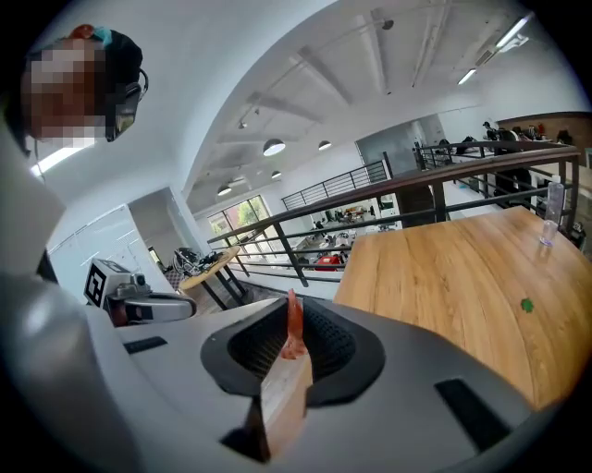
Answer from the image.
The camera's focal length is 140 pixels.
> Which of these is closer to the viewer: the surface at (x=413, y=144) or the surface at (x=224, y=218)?
The surface at (x=413, y=144)
> Depth to the surface at (x=382, y=175), please. In centimetres, please.
About 459 cm
> Does the surface at (x=304, y=111) appear deeper in the image than the surface at (x=205, y=139)? Return a boolean.
True
> Range to the surface at (x=376, y=207)? In centimetres, please.
About 525 cm
> Camera-to-surface at (x=407, y=166) range? In centimetres, please.
About 413 cm
